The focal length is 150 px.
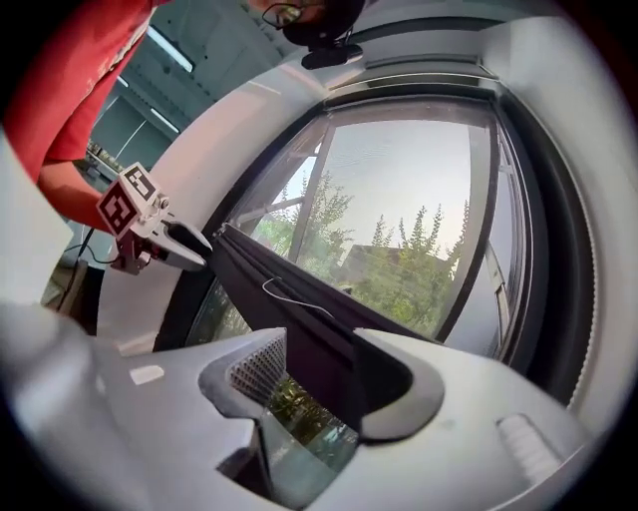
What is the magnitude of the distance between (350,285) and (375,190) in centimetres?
36.6

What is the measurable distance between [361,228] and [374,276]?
182 millimetres

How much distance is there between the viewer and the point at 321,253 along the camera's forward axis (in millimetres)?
646

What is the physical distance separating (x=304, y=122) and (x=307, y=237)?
0.503 metres

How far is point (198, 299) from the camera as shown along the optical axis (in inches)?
18.88

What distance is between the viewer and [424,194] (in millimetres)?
403

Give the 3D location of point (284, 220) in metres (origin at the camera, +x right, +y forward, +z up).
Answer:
(-0.144, 0.650, 0.157)

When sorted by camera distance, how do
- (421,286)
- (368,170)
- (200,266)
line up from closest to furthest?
1. (200,266)
2. (421,286)
3. (368,170)

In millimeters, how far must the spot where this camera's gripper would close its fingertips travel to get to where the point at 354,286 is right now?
466

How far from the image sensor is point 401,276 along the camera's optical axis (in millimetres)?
449

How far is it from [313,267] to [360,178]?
421 millimetres

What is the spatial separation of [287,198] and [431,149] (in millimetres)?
578

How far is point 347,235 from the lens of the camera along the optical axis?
57.3 cm

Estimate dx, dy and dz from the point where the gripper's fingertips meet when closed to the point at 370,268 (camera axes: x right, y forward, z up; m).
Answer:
(0.193, 0.407, 0.006)

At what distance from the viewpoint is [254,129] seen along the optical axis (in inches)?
16.15

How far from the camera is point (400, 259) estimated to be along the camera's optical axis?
1.488 feet

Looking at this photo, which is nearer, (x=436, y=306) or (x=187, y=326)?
(x=436, y=306)

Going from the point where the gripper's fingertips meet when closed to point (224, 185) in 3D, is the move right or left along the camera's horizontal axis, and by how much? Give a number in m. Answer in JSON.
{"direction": "left", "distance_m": 0.296}

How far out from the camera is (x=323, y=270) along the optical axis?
2.086 ft

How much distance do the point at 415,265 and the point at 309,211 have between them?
0.496 meters

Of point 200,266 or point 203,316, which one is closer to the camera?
point 200,266

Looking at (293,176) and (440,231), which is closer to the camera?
(440,231)

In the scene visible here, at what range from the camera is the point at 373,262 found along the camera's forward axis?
1.666 ft

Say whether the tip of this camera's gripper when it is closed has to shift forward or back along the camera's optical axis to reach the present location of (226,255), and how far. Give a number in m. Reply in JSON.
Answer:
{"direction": "forward", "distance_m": 0.261}

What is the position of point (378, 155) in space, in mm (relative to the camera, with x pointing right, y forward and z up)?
(233, 494, 383)

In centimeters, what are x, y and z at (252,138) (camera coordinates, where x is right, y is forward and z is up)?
(-22.3, 42.2, 40.4)

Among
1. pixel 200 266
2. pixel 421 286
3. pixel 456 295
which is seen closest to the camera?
pixel 200 266
